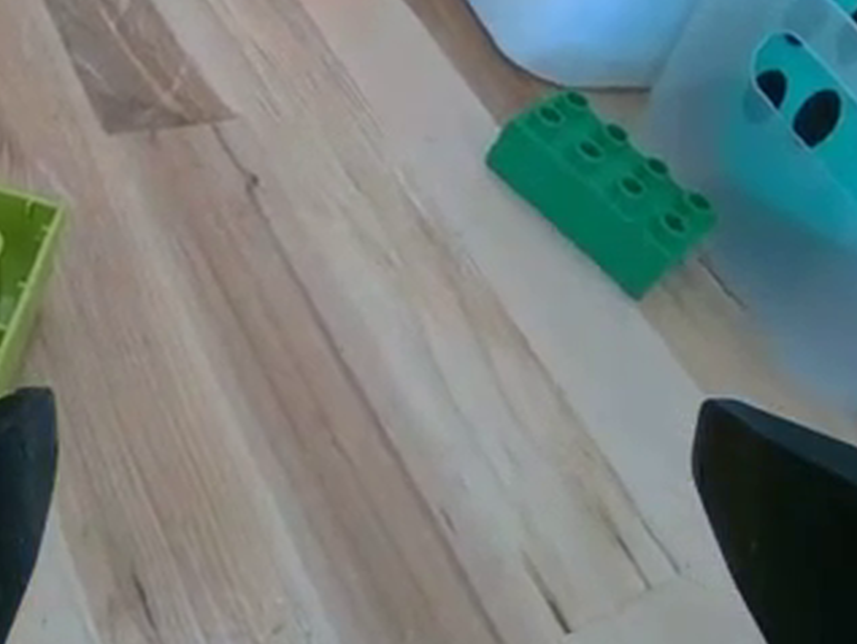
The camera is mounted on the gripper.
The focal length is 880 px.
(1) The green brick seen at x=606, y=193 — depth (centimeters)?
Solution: 25.8
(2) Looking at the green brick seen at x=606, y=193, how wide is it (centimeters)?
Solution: 3.5
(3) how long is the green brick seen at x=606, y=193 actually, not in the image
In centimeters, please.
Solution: 6.3
